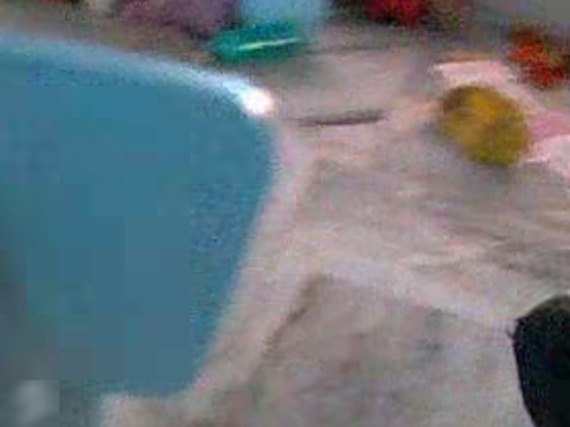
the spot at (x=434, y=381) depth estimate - 115.2 centimeters
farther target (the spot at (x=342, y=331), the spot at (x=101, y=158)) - the spot at (x=342, y=331)
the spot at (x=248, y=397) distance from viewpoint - 106.1 centimeters
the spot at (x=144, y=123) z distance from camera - 36.9 centimeters
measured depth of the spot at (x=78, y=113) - 36.8 centimeters
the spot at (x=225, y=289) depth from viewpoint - 40.5 centimeters
